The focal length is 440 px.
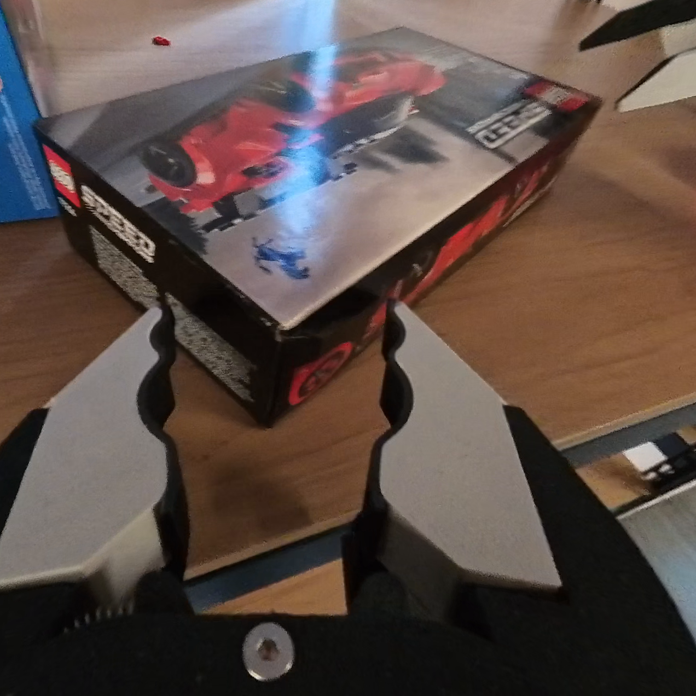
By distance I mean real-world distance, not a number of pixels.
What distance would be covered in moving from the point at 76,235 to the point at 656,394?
26.8cm

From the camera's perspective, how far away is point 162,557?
7.1 centimetres

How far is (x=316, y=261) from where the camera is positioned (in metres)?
0.139

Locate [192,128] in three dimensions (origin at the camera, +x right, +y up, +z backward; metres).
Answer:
(-0.065, 0.091, -0.172)

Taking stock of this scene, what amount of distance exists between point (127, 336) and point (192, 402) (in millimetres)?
63

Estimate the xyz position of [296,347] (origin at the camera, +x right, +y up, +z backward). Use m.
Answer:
(-0.017, 0.000, -0.130)

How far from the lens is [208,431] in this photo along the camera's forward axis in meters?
0.158

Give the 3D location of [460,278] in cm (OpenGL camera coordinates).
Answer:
(5.6, 3.7, -24.5)

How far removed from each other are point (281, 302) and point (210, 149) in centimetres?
8.3

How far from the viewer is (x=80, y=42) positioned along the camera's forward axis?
13.58 inches

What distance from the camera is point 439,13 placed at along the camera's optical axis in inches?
22.46

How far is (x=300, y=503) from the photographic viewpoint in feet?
0.492

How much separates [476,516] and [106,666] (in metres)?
0.054

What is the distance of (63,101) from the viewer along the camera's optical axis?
28.2cm

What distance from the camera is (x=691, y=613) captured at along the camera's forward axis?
4.652 ft

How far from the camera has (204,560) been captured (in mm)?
130
